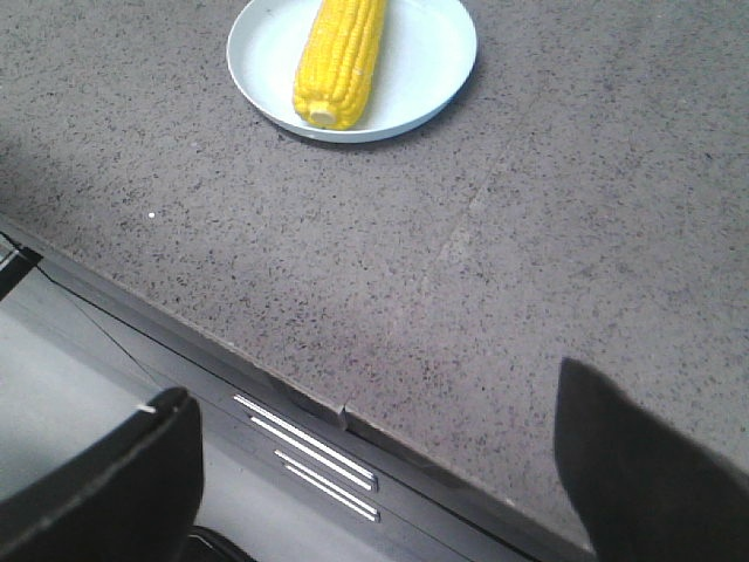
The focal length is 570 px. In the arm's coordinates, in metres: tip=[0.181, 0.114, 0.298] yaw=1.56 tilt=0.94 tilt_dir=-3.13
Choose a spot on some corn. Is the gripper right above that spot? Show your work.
Corn: at (339, 57)
Where the gripper would land: (398, 553)
Error right in the image ≈ -0.027 m
Error up in the image ≈ 0.285 m
Image right, in the arm's axes = (cos(yaw), sin(yaw)) = (cos(1.56), sin(1.56)) = (0.011, 1.000)
Image up, in the arm's axes = (-sin(yaw), cos(yaw)) = (-1.000, 0.011)
Move = error right × image right + error up × image up = -0.027 × (0.011, 1.000) + 0.285 × (-1.000, 0.011) = (-0.285, -0.024) m
Goal = tip + move = (0.181, 0.114) + (-0.285, -0.024) = (-0.104, 0.090) m
Length of the move = √((-0.285)² + (-0.024)²) = 0.286 m
Lined up (within 0.02 m)? 0.286 ≥ 0.02, so no
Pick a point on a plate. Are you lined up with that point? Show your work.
Plate: at (427, 47)
Where the gripper would land: (398, 553)
Error right in the image ≈ 0.036 m
Error up in the image ≈ 0.348 m
Image right, in the arm's axes = (cos(yaw), sin(yaw)) = (cos(1.56), sin(1.56)) = (0.011, 1.000)
Image up, in the arm's axes = (-sin(yaw), cos(yaw)) = (-1.000, 0.011)
Move = error right × image right + error up × image up = 0.036 × (0.011, 1.000) + 0.348 × (-1.000, 0.011) = (-0.348, 0.040) m
Goal = tip + move = (0.181, 0.114) + (-0.348, 0.040) = (-0.167, 0.154) m
Length of the move = √((-0.348)² + 0.040²) = 0.350 m
Lined up (within 0.02 m)? 0.350 ≥ 0.02, so no
